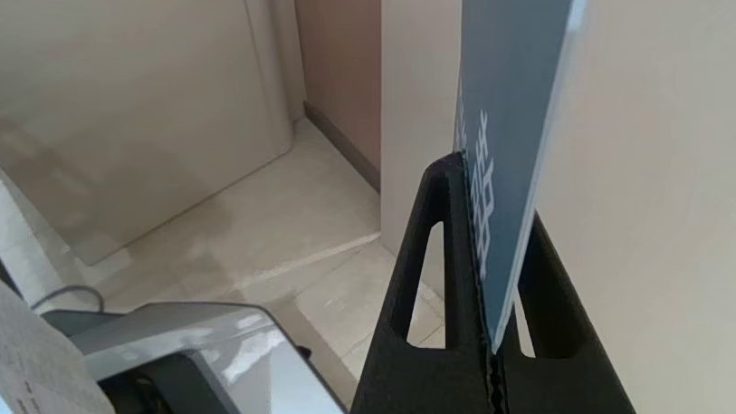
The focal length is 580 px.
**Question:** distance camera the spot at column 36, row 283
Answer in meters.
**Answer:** It's roughly 1.080 m from the lens.

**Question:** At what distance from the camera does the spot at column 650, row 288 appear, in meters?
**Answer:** Close to 0.531 m.

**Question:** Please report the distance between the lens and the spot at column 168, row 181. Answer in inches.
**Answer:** Maybe 40.4 in.

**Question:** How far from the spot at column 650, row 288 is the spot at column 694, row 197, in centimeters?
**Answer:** Straight line: 13.9 cm.

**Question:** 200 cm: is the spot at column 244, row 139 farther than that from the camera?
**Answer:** No.

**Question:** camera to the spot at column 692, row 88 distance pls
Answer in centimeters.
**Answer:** About 37.2 cm from the camera.

